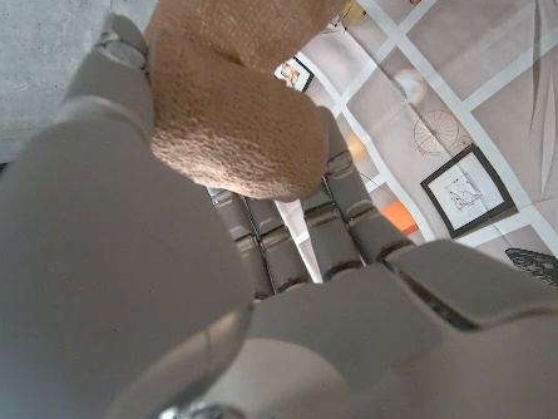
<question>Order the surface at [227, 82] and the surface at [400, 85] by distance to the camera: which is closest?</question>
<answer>The surface at [227, 82] is closer to the camera.</answer>
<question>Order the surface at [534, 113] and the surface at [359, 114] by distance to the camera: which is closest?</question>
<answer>The surface at [534, 113] is closer to the camera.</answer>
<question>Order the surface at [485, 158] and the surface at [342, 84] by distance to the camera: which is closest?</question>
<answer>The surface at [485, 158] is closer to the camera.</answer>
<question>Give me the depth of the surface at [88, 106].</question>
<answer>Estimated at 65 millimeters.</answer>
